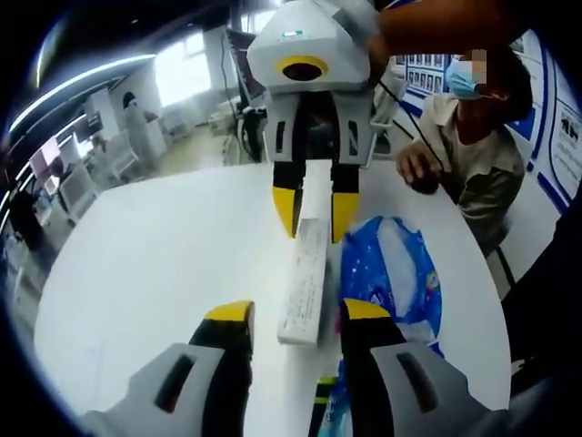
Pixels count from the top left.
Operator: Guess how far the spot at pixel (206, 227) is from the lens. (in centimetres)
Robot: 28.0
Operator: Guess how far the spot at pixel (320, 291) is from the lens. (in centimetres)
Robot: 12.9
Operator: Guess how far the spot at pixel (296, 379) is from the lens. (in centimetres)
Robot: 12.6
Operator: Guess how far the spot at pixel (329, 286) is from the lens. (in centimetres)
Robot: 19.6
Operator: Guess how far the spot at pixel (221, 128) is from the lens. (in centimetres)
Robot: 189.6
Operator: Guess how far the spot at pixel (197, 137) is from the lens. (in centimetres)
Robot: 320.3
